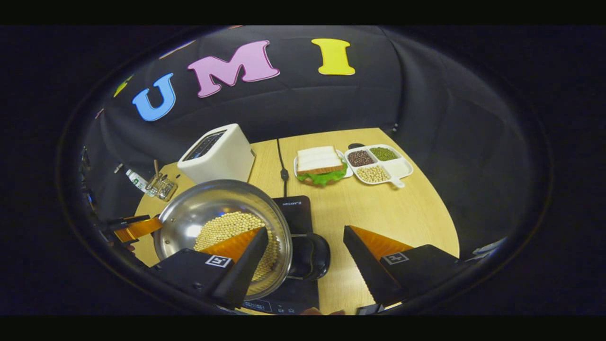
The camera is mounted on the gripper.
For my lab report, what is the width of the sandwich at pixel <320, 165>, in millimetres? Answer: 108 mm.
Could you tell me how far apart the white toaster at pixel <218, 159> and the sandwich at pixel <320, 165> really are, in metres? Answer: 0.217 m.
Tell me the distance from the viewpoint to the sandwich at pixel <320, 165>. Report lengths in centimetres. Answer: 29.7 cm.
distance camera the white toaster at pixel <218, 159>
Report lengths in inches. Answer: 9.9 in.
